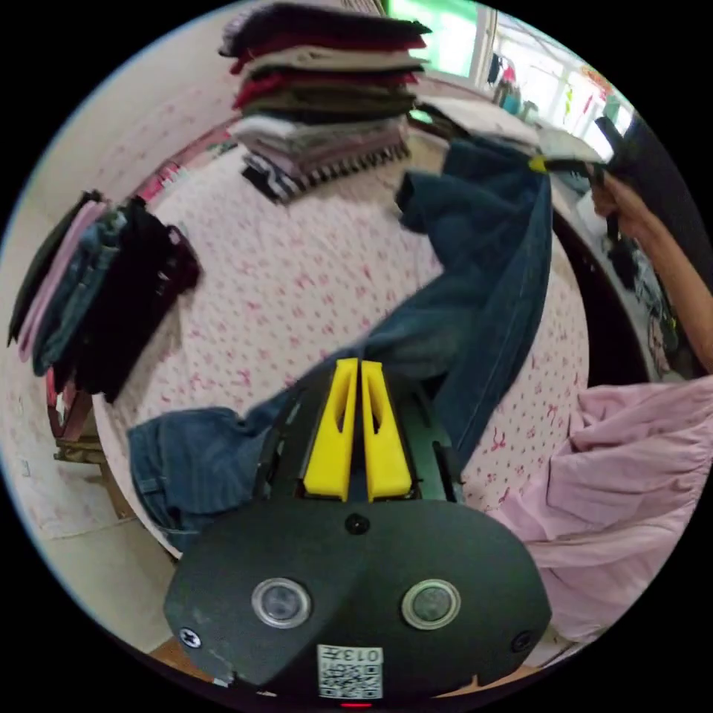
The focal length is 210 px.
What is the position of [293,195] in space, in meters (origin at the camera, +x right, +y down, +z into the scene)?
(-0.136, -0.338, 0.334)

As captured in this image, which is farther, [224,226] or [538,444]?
[224,226]

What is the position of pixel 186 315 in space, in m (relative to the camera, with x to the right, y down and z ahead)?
(-0.319, -0.085, 0.298)

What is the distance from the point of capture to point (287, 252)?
1.026 ft

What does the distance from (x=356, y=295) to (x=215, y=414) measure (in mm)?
272

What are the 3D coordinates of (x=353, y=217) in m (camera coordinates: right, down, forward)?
(-0.012, -0.261, 0.326)

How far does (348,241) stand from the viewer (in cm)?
31.4

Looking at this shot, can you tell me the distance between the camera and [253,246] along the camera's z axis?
321mm

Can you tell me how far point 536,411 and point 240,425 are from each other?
437 mm

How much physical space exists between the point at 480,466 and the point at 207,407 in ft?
1.325

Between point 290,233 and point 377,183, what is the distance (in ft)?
0.733

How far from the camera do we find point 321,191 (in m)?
0.347

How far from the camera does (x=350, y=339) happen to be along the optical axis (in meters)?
0.278

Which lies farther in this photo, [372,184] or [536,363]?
[372,184]

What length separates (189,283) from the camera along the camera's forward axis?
0.970 ft

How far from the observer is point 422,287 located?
0.286 metres

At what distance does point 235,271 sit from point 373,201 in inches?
11.40

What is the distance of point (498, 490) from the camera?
0.742 feet

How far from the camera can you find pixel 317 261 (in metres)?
0.306

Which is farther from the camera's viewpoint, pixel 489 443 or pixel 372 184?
pixel 372 184

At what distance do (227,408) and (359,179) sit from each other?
51.1 cm
